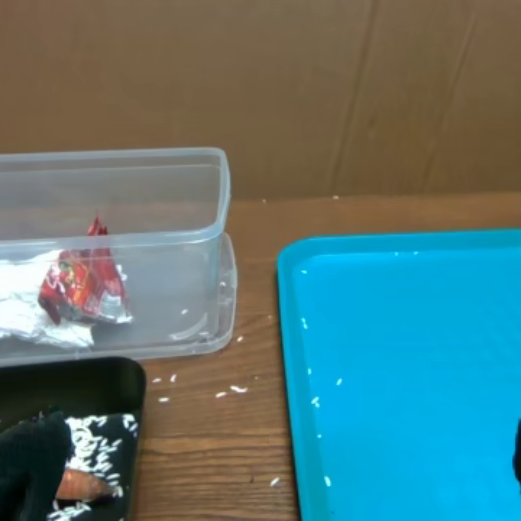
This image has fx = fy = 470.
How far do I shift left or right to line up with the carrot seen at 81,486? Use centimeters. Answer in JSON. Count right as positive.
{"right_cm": -11.3}
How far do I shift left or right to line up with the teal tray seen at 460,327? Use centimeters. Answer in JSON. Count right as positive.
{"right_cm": 13.6}
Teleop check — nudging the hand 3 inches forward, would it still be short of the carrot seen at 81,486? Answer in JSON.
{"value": true}
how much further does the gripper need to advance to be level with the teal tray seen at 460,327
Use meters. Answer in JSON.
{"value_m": 0.250}
